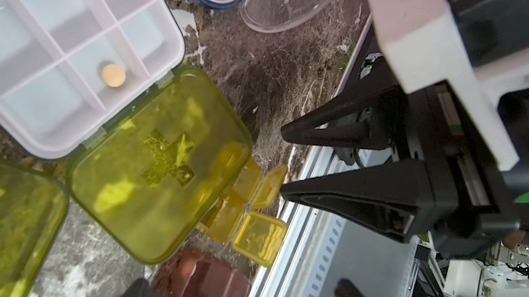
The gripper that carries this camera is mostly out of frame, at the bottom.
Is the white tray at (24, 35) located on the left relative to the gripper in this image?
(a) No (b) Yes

(b)

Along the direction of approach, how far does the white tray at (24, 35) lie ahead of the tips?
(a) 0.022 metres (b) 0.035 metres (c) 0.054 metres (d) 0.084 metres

(c)

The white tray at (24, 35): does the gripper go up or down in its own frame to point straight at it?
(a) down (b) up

(b)

